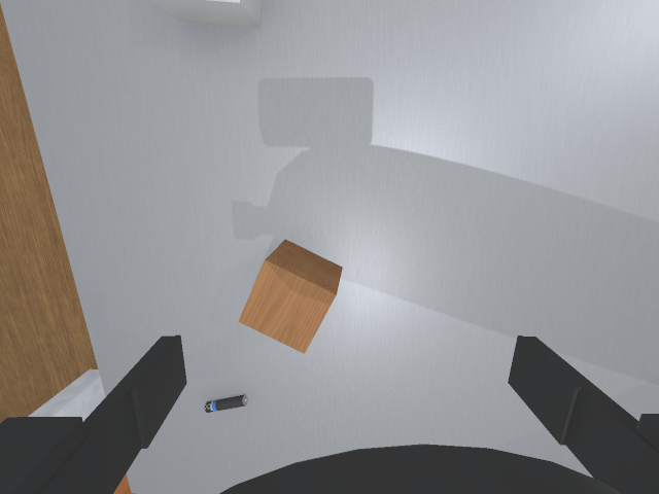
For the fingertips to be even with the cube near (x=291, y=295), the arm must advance eleven centimetres.
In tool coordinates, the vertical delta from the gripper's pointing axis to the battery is seventeen centimetres down.
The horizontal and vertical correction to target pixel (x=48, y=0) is twenty-one centimetres left and eighteen centimetres up.
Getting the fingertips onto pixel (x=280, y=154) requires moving four centimetres left, seven centimetres up and seventeen centimetres forward.
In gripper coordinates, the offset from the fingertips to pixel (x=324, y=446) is one centimetre left, twenty-three centimetres down and seventeen centimetres forward.
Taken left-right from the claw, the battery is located eleven centimetres left.
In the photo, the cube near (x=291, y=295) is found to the left of the gripper.
